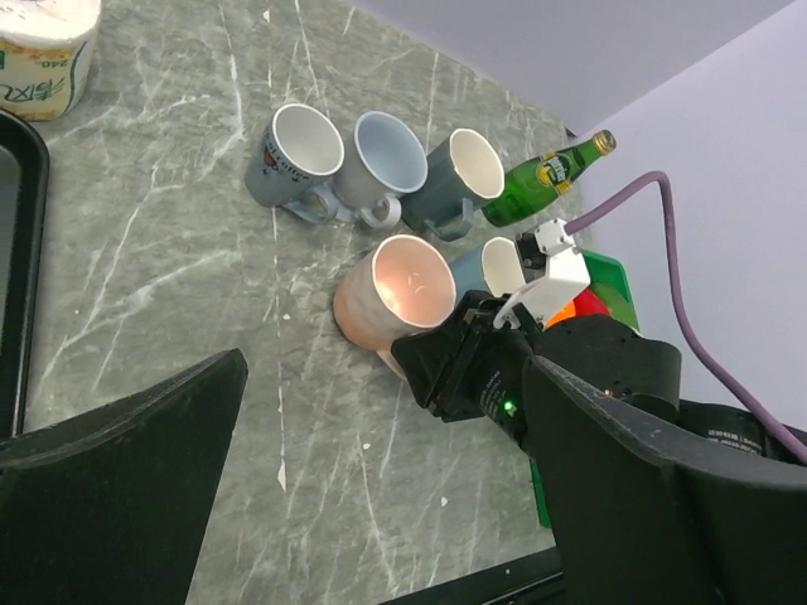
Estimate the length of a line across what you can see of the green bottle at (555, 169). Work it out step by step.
Real span: about 19.0 cm
Opposite edges: (485, 217), (611, 133)
Span in the image = sqrt((611 - 485)^2 + (217 - 133)^2) = 151 px
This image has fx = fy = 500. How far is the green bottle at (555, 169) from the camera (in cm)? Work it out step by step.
Distance from the camera = focal length * real span / span in the image = 500 * 19.0 / 151 = 62.9 cm
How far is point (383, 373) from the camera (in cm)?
50.4
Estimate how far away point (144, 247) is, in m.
0.40
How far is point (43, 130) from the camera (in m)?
0.38
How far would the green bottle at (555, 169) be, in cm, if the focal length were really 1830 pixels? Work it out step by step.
Distance from the camera = focal length * real span / span in the image = 1830 * 19.0 / 151 = 230.3 cm
